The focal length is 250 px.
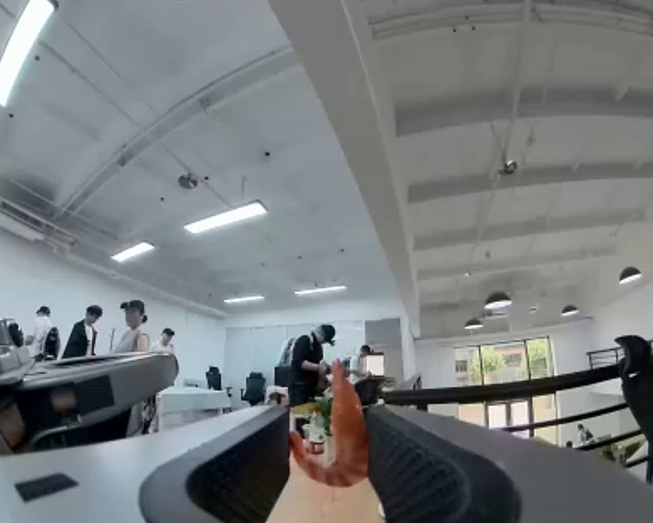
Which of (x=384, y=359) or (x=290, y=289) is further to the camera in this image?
(x=290, y=289)

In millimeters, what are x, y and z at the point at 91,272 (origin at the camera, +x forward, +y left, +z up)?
(4443, 5221, -130)

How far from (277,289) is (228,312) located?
66.27 inches

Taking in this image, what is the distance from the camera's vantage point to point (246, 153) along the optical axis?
3.217 metres

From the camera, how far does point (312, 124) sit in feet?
9.419

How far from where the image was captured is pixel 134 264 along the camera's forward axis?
521.3 cm

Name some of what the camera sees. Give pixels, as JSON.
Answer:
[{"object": "shrimp", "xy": [340, 441]}]

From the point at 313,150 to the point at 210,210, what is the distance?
2.274 m

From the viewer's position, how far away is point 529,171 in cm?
336.6

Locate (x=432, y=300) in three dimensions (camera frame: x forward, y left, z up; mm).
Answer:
(7295, -3234, -1162)

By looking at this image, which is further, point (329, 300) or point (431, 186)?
point (329, 300)

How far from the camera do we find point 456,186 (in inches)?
150.64

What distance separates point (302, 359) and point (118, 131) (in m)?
3.558

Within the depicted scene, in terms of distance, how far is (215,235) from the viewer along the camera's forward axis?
505.1 cm

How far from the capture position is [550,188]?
3540mm

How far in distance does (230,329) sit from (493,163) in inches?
296.48

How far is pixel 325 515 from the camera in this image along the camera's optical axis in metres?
0.471
